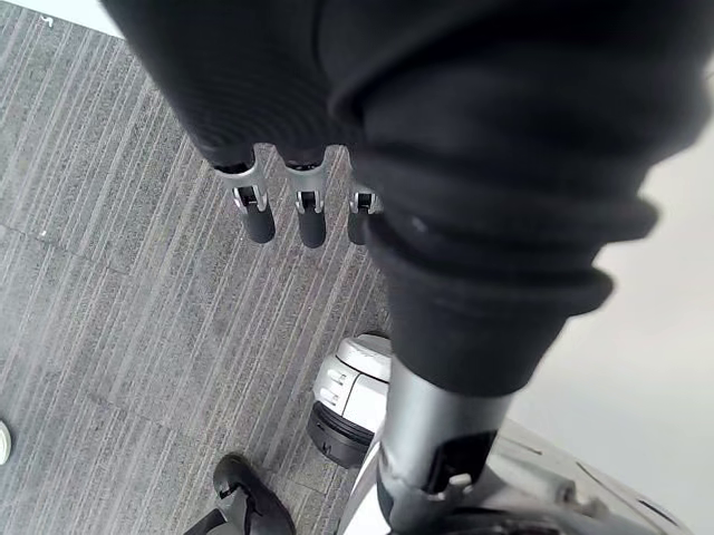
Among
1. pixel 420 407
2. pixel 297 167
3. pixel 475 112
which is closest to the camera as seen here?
pixel 475 112

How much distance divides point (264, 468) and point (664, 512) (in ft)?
2.065

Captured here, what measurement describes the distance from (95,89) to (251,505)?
31.20 inches

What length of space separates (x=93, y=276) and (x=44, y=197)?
17.5 centimetres

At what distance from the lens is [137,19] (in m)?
0.059

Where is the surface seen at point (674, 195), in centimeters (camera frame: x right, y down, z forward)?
(26.0, -6.9, 28.5)

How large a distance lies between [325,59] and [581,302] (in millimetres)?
68

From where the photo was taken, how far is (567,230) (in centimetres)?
6.2

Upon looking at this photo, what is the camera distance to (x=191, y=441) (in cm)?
61.8

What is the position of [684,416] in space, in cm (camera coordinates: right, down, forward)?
(19.5, 8.5, 20.6)

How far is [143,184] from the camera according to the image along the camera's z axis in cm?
61.8

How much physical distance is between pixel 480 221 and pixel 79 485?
0.880 meters

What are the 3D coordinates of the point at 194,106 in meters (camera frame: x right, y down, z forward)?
(-0.040, -0.040, 0.079)

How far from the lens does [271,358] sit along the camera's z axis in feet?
2.011

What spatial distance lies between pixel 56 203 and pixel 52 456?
469mm

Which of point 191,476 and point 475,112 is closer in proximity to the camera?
point 475,112

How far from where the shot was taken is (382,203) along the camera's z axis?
73 mm

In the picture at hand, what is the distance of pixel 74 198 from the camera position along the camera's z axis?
61.9 centimetres

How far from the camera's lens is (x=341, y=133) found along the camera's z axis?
8.2cm

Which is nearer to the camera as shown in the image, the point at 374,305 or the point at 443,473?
the point at 443,473

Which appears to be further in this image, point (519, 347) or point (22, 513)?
point (22, 513)

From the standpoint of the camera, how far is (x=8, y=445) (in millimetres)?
618

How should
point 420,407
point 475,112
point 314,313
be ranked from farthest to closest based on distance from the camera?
point 314,313, point 420,407, point 475,112
